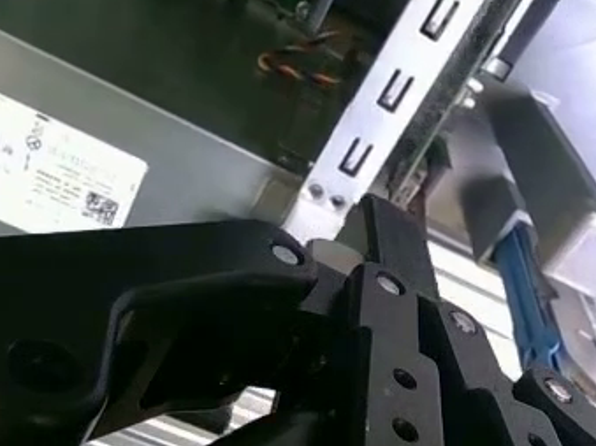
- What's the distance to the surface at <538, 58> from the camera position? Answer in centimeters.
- around 33.9 centimeters
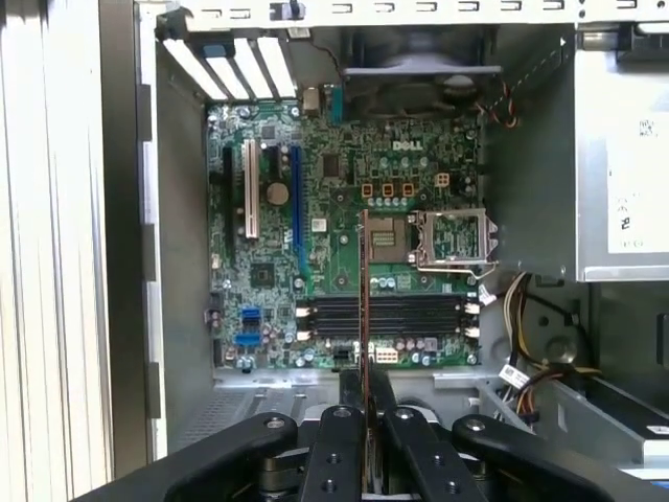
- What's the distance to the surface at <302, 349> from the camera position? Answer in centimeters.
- around 38.0 centimeters
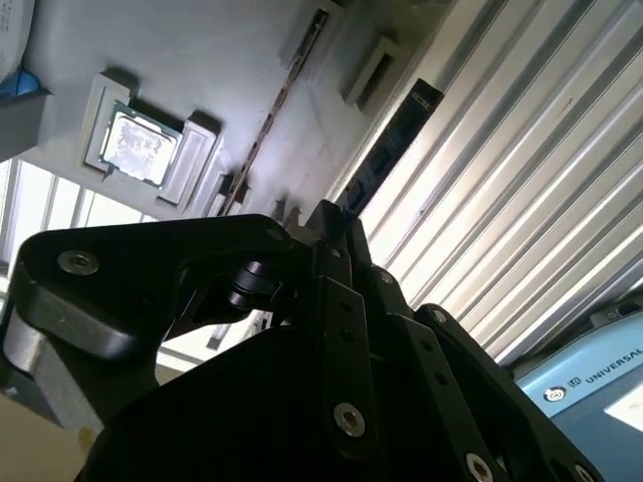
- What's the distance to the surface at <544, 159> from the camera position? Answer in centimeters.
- around 24.4 centimeters
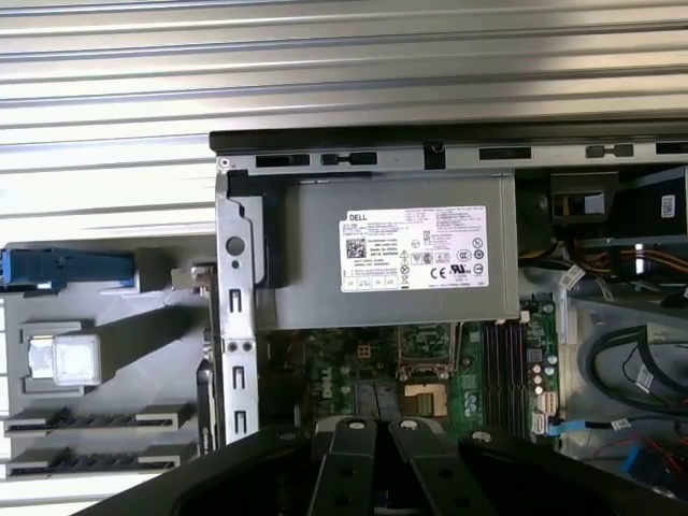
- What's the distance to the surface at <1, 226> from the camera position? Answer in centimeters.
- around 37.8 centimeters
